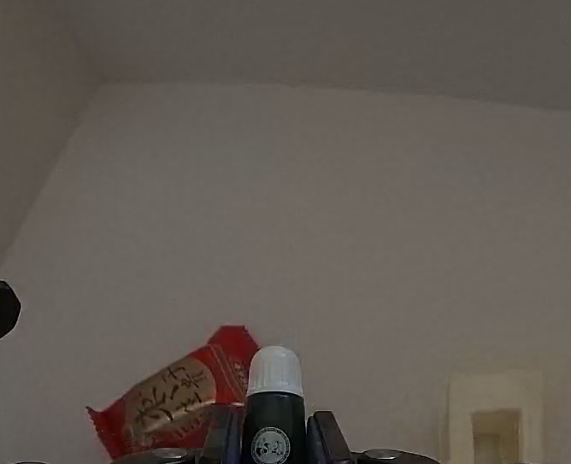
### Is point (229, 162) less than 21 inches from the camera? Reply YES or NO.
YES

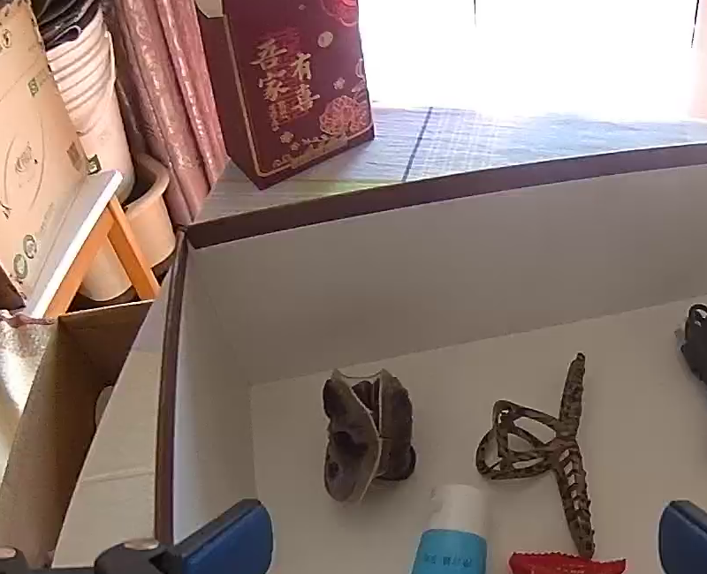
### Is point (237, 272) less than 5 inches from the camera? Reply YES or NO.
NO

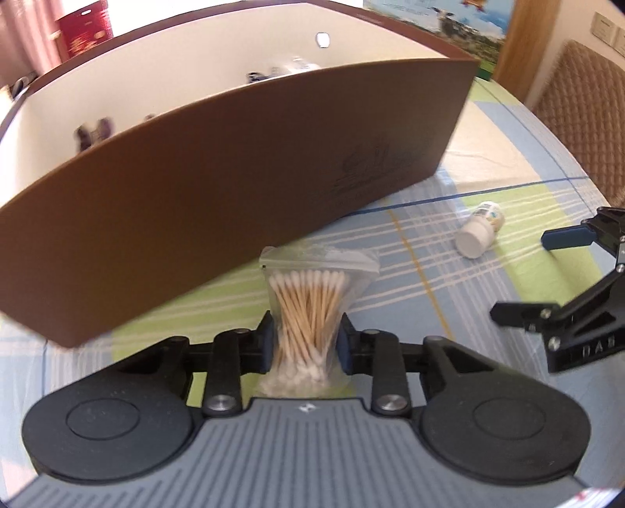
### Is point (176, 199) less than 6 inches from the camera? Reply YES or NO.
YES

